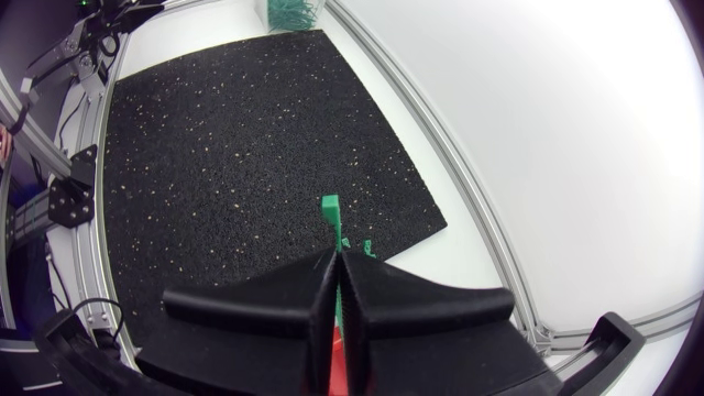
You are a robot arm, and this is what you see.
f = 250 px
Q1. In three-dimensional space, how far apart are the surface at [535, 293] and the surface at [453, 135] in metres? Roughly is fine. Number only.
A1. 0.40

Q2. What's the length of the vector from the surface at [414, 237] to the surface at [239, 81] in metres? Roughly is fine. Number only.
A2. 0.46

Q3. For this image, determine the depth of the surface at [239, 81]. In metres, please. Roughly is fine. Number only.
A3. 0.46

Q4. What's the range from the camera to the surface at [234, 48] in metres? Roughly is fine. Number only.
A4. 0.51

